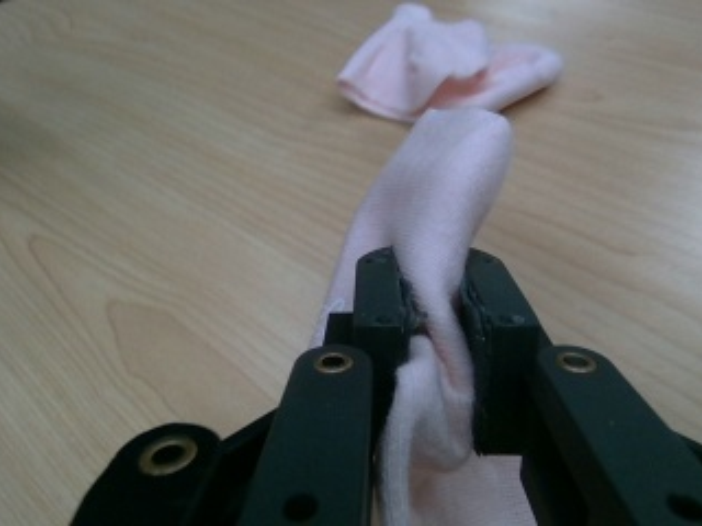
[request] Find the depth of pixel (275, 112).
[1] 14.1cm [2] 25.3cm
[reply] 2
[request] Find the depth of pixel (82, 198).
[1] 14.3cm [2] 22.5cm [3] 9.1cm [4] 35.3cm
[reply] 2
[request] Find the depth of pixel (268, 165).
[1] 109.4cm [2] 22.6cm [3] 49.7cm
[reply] 2
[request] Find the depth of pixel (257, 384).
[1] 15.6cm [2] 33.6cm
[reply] 1
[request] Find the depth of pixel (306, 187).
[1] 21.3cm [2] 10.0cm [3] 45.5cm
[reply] 1
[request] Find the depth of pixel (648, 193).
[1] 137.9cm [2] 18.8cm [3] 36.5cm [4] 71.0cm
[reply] 2
